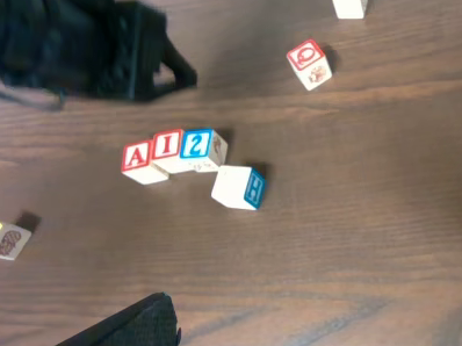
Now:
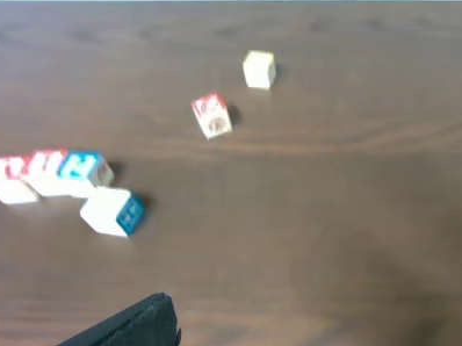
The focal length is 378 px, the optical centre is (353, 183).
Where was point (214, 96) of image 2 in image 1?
[308, 44]
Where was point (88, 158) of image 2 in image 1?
[203, 135]
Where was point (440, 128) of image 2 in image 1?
out of view
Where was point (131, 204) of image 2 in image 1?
[254, 179]
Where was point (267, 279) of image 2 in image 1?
[402, 245]
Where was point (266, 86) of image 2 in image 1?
[360, 16]
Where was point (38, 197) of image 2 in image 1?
[168, 176]
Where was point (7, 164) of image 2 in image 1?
[136, 150]
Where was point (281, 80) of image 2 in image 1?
[375, 4]
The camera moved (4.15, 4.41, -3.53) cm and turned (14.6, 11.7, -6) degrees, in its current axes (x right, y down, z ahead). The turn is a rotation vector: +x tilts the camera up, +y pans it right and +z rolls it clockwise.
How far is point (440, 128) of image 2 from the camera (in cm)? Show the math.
Same point in image 1: out of view, so can't triangulate
Depth by eye ≈ 43.6 cm
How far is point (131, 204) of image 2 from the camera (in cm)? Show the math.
Same point in image 1: (254, 179)
Lens distortion: small
Without the rotation = (254, 179) rotated by (-14.6, -11.7, 6) degrees = (157, 265)
Shift in y = 265 - 204 = 61 px
Pixels from centre = 265 - 183 = 82 px
Depth = (focal length × move down - pixels from centre × move ahead) / shift = (378 × 4.41 - 82 × (-3.53)) / 61 = (1666.98 - (-289.46)) / 61 = 1956.44 / 61 = 32.1 cm
